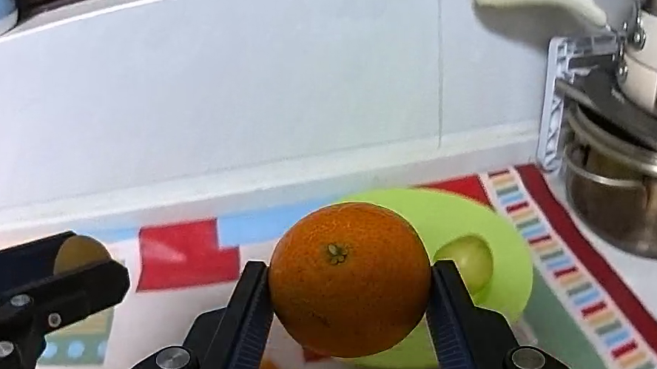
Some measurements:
Operator: which way must the green plate near (443, 216) travel sideways to end up centred in the photo?
Robot: left
Operator: In terms of width, is the orange near (348, 273) smaller than 80 mm?
Robot: Yep.
Operator: Against the orange near (348, 273) as a reference, what is the depth of the green plate near (443, 216) relative to the camera? Answer farther or closer.
Robot: farther
